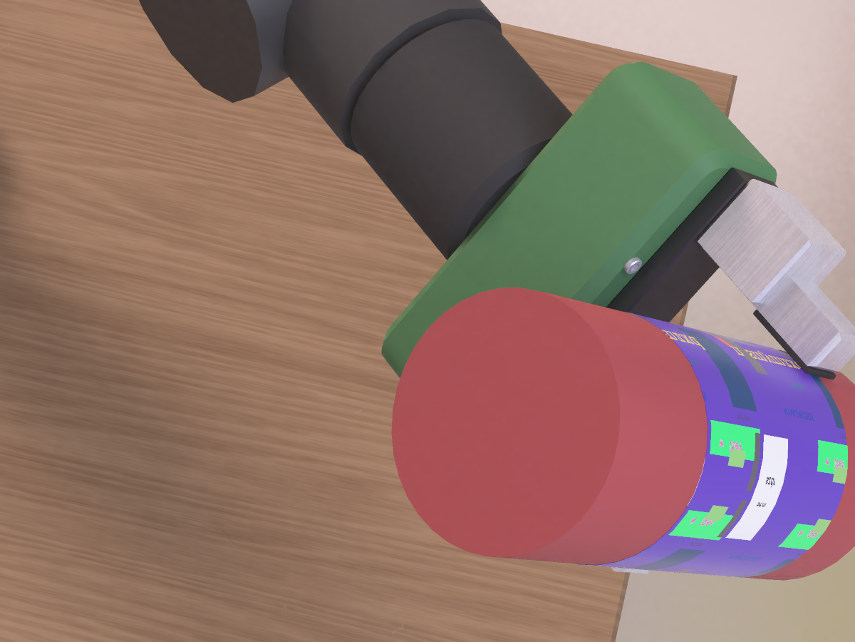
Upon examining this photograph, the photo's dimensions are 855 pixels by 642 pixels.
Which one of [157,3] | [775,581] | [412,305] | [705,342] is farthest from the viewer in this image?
[775,581]

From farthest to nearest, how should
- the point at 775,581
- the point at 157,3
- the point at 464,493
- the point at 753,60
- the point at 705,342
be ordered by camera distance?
the point at 753,60
the point at 775,581
the point at 157,3
the point at 705,342
the point at 464,493

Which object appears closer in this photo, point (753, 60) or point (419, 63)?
point (419, 63)

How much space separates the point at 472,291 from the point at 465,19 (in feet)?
0.27

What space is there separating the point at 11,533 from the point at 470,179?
41.8 centimetres

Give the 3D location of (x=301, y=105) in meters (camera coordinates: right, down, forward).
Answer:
(-0.058, -0.099, 1.192)

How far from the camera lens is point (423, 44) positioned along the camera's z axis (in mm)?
715

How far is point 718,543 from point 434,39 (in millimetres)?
177

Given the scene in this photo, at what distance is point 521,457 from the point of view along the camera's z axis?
1.874 feet

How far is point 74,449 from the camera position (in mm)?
1077

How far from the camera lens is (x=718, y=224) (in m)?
0.67

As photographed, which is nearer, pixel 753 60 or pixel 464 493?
pixel 464 493

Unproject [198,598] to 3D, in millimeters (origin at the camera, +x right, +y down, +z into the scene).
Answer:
(-92, 111, 1041)

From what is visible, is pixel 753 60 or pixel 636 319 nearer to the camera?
pixel 636 319

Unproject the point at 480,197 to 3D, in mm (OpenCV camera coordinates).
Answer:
(14, -33, 695)

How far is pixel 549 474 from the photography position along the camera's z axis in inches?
22.31

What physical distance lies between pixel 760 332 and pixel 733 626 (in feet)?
0.89

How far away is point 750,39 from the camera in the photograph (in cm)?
226.0

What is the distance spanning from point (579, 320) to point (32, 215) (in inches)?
24.22

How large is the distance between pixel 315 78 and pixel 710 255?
0.437 feet

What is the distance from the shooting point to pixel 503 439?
1.885 ft

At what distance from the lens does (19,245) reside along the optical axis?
1135 millimetres

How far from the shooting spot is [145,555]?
1051 mm
